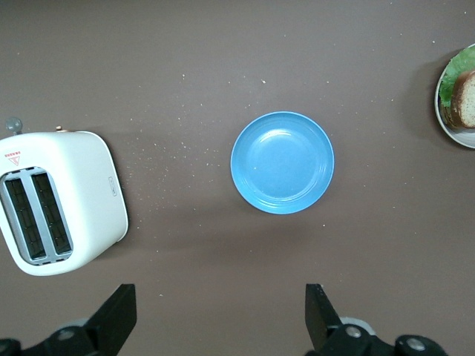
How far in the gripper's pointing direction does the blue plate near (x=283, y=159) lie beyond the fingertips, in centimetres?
approximately 40.8cm

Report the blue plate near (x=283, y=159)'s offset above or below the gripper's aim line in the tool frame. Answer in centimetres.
up by 7.0cm

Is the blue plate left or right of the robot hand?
right

